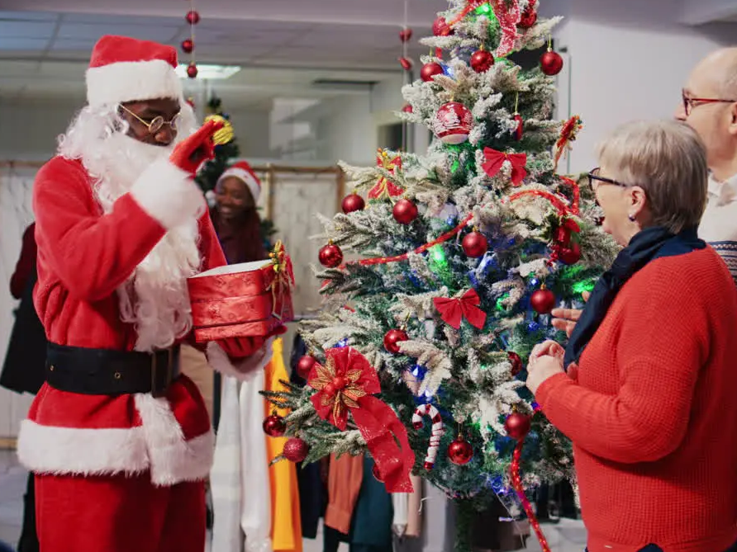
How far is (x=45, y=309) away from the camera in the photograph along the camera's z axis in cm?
211

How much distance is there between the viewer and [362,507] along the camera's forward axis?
3758mm

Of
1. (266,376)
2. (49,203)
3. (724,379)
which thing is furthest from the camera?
(266,376)

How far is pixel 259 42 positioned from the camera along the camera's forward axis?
270 inches

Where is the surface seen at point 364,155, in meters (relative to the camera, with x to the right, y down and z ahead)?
(-0.03, -1.05, 8.34)

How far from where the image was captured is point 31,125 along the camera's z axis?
9.45 m

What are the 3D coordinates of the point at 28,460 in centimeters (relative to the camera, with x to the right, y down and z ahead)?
(-74, 40, 207)

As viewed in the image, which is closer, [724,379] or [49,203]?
[724,379]

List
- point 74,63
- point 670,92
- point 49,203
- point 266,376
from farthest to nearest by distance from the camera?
1. point 74,63
2. point 670,92
3. point 266,376
4. point 49,203

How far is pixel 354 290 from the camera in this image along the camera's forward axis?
2752mm

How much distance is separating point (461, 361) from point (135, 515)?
0.95 m

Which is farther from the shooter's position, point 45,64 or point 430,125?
point 45,64

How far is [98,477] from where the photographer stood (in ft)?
6.64

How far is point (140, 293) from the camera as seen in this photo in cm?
208

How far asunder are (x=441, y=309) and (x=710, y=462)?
960 millimetres

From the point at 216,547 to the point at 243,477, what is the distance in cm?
27

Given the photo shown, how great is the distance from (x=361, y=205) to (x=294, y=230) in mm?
4870

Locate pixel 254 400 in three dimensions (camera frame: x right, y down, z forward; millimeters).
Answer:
(-415, 453, 3466)

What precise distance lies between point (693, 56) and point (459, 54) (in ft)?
10.8

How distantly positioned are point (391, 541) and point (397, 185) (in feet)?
5.68

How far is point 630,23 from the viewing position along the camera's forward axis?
5330 mm

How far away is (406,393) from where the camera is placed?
2.67m

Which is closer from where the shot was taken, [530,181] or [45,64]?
[530,181]
